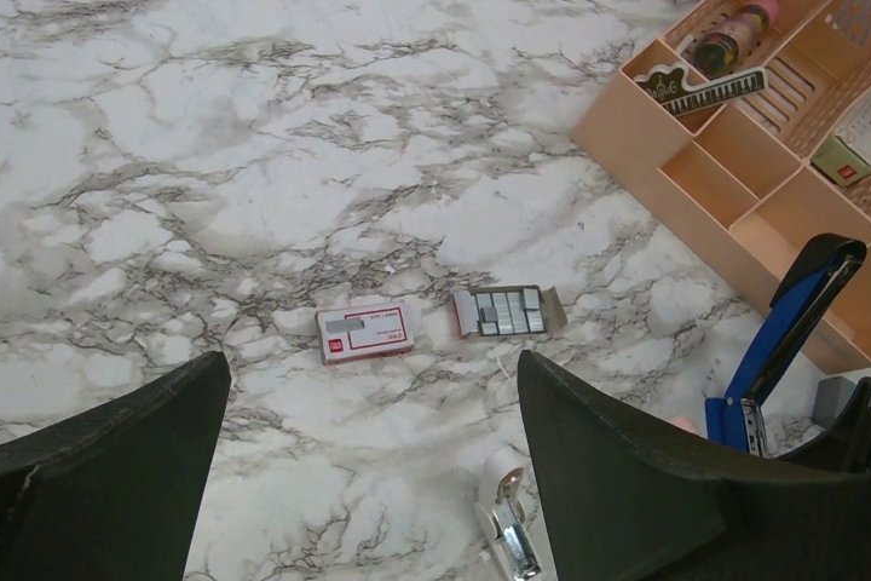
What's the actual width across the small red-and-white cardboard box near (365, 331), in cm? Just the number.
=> 3.7
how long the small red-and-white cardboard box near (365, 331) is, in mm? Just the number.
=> 66
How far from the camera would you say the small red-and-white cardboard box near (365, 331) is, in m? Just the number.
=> 0.386
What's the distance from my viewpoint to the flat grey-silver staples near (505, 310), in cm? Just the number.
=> 42.5
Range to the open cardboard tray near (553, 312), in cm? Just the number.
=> 43.4
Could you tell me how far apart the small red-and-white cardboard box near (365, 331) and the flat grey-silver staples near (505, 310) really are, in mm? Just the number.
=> 118
